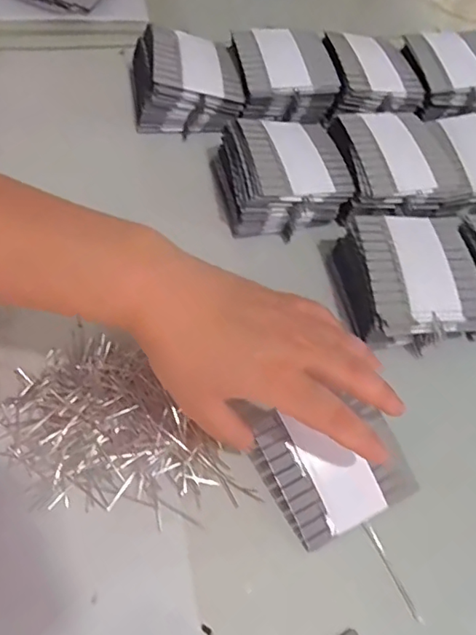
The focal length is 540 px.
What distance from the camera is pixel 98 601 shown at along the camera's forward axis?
290mm

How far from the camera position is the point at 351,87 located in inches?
17.74

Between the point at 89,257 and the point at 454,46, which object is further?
the point at 454,46

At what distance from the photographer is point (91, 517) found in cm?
30.7

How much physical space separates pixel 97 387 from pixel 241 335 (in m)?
0.121

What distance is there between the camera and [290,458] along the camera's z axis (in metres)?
0.324

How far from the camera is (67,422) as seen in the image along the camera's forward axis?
0.326 meters

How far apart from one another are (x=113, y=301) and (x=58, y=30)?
0.362m

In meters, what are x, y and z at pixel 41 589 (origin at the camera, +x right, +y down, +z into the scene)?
(-0.105, 0.145, 0.289)

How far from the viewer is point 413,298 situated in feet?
1.175

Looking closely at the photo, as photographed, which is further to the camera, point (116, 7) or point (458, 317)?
point (116, 7)

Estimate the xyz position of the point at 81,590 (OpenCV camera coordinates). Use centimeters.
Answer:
(-8.4, 14.7, 29.1)

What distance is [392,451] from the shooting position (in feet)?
1.094

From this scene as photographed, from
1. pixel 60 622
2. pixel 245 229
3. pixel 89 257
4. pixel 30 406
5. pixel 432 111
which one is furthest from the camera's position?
pixel 432 111

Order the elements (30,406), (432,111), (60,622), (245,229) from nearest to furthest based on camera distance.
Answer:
1. (60,622)
2. (30,406)
3. (245,229)
4. (432,111)

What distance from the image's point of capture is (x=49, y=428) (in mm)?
324

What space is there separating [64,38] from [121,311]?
35.8 cm

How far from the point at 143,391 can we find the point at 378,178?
232 millimetres

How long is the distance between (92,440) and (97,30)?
1.270 ft

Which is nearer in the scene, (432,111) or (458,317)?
(458,317)

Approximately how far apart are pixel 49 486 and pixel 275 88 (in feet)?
1.127

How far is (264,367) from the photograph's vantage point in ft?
0.868

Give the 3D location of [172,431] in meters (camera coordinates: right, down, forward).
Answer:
(-0.040, 0.070, 0.331)
